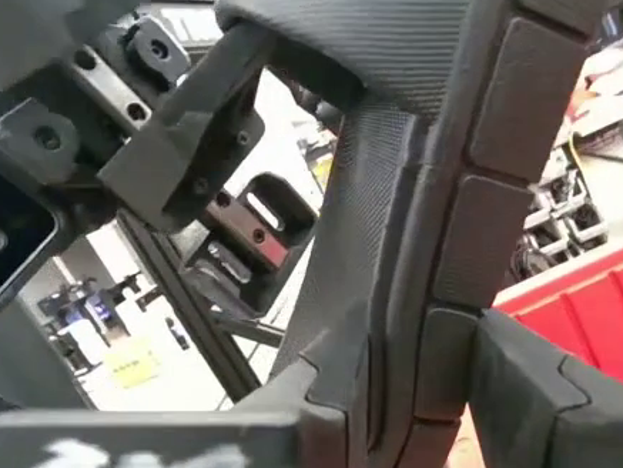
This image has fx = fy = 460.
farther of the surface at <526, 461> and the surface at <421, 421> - The surface at <421, 421>
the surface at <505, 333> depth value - 7.9 cm
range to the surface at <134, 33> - 14.5 cm
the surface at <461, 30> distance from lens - 7.6 cm
